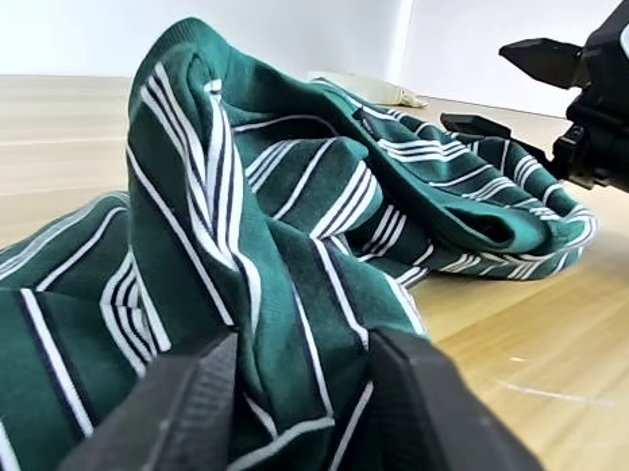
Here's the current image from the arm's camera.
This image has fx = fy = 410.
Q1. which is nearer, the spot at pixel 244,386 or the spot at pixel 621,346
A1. spot at pixel 244,386

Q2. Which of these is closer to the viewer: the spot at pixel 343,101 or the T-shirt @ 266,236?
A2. T-shirt @ 266,236

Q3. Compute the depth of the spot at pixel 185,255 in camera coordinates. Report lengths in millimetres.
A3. 94

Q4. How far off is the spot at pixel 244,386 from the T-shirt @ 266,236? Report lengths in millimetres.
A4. 36

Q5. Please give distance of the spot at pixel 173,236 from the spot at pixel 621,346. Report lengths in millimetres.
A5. 179

